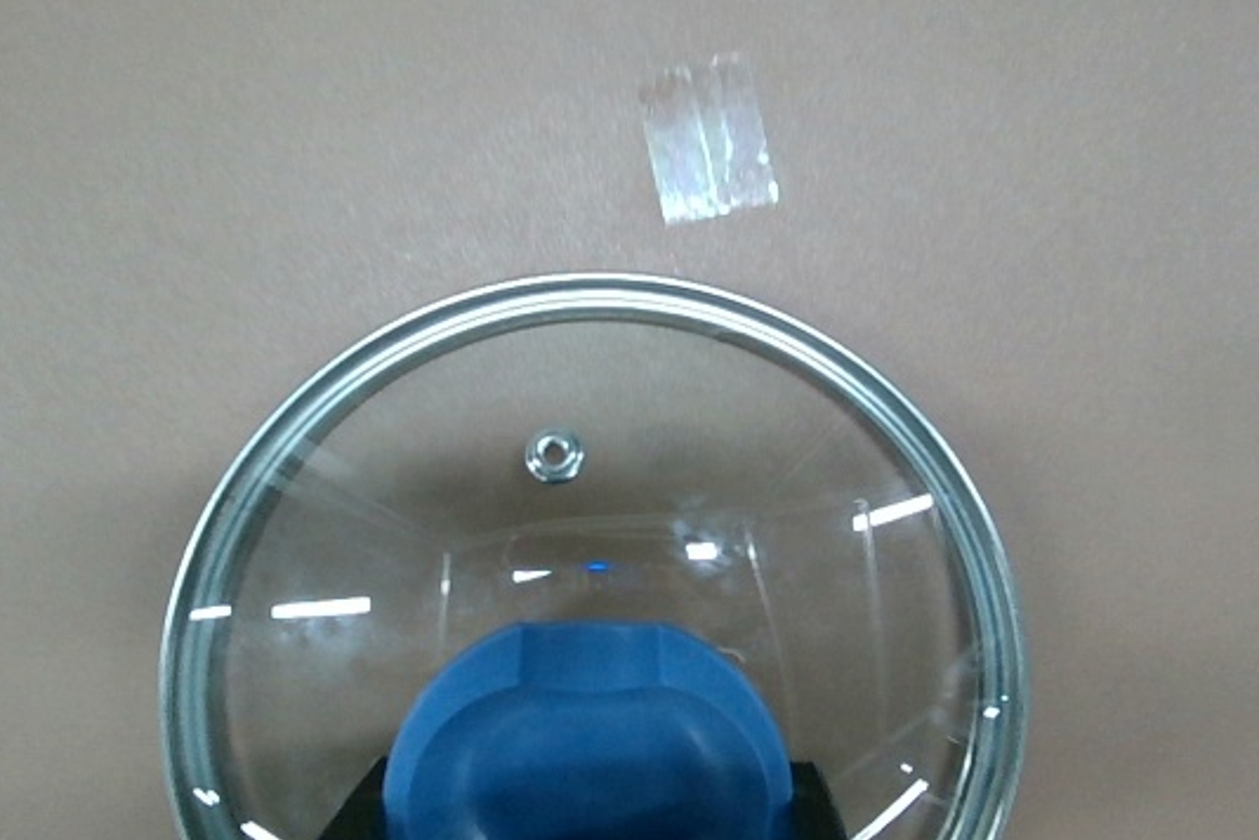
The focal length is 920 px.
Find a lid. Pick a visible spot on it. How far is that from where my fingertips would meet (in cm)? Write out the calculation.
Where the fingertips would meet: at (596, 802), depth: about 16.4 cm
Lid: at (585, 447), depth: about 17.5 cm
Ahead = object depth - fingertip depth = 17.5 - 16.4 = 1.1 cm
Right of the fingertips: about -0.3 cm
Down from the fingertips: about -6.4 cm
Total distance = sqrt(ahead^2 + right^2 + down^2) = sqrt(1.1^2 + (-0.3)^2 + (-6.4)^2) = 6.5 cm
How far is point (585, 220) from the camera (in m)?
0.181
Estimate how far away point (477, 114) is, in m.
0.178
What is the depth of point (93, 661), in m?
0.183
